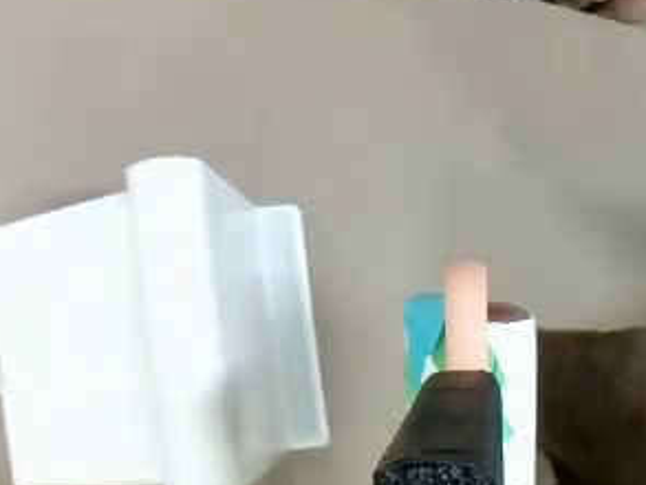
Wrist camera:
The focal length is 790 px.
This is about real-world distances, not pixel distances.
I'm wondering how far the point at x=309, y=472 is from the point at x=16, y=483.

about 0.134 m

Taking 0.3 m as the threshold, is the point at x=565, y=210 beyond it from the camera? Yes or no?

yes

For my depth test, please say which of the point at x=505, y=181 and the cloth at x=625, y=455 is the farther object.

the point at x=505, y=181

At what distance from the camera does the stand at x=151, y=353 appear?

about 0.252 m

From the camera, how far is the point at x=591, y=51?

about 0.492 m

Measure how far the cloth at x=625, y=455 and the stand at x=151, y=353 are from each other.

about 0.204 m

What depth would a depth sensor at the camera report for the point at x=336, y=120?

about 0.395 m

What is the distance between the camera and the point at x=31, y=144?

about 0.325 m

